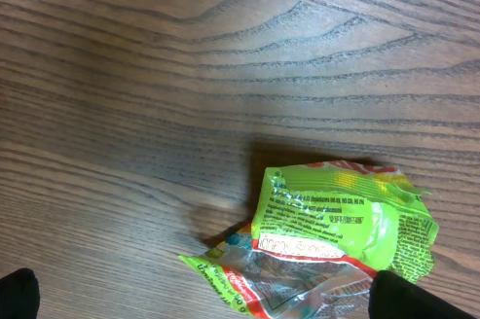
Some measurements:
The gripper needs to line up with the green snack packet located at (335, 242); what side-to-side move does that take? Give it in centimetres.
=> Close to 7.3 centimeters to the right.
would 10 centimeters of forward travel leave the gripper short of the green snack packet
=> no
